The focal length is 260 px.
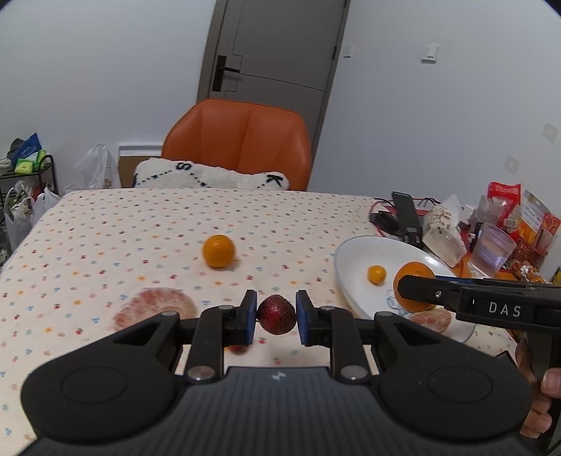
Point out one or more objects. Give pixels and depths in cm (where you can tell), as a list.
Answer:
- peeled pink citrus (154, 310)
- small dark red fruit (276, 314): 13.3 cm
- orange chair (238, 147): 81.4 cm
- plate (354, 252): 34.0 cm
- white cushion (210, 175): 72.6 cm

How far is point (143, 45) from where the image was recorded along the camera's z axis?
1092 millimetres

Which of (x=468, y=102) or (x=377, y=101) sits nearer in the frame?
(x=468, y=102)

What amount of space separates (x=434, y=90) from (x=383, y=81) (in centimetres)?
36.7

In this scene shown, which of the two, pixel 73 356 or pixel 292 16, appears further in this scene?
pixel 292 16

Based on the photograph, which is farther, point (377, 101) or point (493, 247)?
point (377, 101)

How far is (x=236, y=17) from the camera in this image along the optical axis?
3.828 ft

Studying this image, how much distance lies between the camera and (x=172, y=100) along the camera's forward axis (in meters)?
1.362

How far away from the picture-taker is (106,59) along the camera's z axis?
1.041 meters

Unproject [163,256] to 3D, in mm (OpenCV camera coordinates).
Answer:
(-142, 27, 300)

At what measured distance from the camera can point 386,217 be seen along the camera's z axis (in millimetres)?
512

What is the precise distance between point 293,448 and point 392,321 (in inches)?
2.66

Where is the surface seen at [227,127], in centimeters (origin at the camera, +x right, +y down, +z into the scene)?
(-16.7, -34.6, 78.7)

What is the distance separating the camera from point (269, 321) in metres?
0.133

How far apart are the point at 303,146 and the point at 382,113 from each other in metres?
0.757

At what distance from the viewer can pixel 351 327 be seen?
8.7 cm

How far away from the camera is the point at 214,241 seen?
29.1 cm

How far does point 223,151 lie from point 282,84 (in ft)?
3.356
